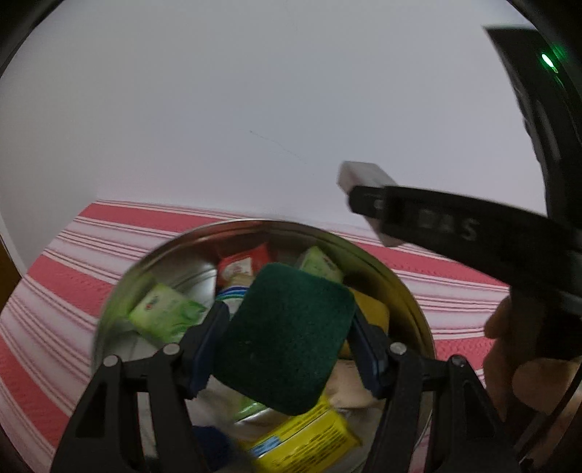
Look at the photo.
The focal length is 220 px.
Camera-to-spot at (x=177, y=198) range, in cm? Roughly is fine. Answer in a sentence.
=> Looking through the camera, the spot at (x=177, y=198) is about 34 cm away.
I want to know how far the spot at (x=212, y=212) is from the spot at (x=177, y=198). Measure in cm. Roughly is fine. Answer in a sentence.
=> As the crow flies, the spot at (x=212, y=212) to the spot at (x=177, y=198) is 7 cm.
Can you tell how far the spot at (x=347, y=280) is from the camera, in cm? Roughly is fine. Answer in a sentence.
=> From the viewpoint of this photo, the spot at (x=347, y=280) is 22 cm away.
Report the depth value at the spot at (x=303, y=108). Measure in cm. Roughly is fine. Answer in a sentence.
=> The spot at (x=303, y=108) lies at roughly 26 cm from the camera.
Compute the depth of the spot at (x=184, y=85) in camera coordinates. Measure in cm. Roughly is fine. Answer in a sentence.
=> From the viewpoint of this photo, the spot at (x=184, y=85) is 22 cm away.
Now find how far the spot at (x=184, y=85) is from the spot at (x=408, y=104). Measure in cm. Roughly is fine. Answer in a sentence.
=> The segment joining the spot at (x=408, y=104) and the spot at (x=184, y=85) has a length of 32 cm.
